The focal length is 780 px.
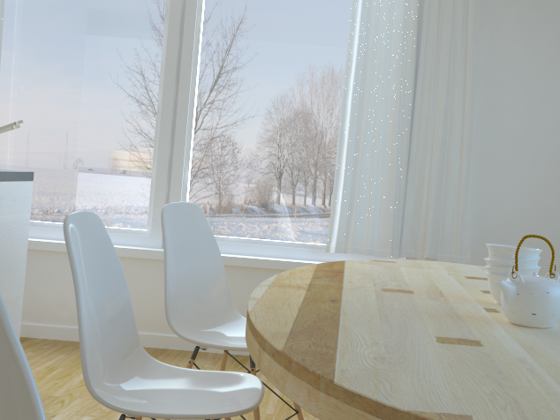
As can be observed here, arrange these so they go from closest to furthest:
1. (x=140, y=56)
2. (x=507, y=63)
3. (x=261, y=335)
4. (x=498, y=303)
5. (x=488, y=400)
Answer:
(x=488, y=400) < (x=261, y=335) < (x=498, y=303) < (x=507, y=63) < (x=140, y=56)

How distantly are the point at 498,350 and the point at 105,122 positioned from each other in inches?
136

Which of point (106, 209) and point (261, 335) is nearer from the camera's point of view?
point (261, 335)

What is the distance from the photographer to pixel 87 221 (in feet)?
6.74

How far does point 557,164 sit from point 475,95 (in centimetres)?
60

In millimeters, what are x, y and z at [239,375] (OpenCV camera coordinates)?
(-107, 449, 2177)

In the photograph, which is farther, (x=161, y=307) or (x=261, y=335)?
(x=161, y=307)

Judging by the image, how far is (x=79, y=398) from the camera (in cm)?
348

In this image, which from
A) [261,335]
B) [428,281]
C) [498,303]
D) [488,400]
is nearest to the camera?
[488,400]

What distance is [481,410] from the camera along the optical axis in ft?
3.60

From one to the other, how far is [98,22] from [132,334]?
2.79 meters

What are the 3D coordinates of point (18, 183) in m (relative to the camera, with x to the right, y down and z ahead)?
(-1.06, -0.11, 3.30)

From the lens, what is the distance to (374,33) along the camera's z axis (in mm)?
4196

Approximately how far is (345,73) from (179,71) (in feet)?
3.16

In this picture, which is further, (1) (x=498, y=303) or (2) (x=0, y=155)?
(2) (x=0, y=155)

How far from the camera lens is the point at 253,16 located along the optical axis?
4435 mm

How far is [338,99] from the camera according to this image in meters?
4.41

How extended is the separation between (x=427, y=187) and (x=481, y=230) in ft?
1.33

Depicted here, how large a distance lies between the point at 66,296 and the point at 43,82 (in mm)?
1226

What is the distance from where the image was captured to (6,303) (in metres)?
3.30

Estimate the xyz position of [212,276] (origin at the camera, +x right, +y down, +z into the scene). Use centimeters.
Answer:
(-24, 24, 292)

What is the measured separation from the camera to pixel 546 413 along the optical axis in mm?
1102

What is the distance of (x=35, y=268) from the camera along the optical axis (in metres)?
4.52
